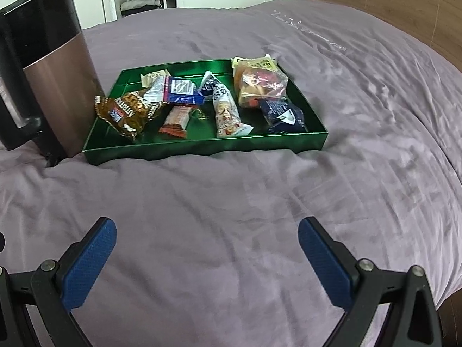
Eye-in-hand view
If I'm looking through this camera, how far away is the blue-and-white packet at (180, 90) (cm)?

~29.6cm

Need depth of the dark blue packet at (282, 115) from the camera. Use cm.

~26.1cm

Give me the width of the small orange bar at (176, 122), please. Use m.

~0.030m

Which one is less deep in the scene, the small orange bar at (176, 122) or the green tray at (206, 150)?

the green tray

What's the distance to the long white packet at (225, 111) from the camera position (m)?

~0.262m

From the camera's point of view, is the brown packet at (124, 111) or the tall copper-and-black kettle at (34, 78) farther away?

the brown packet

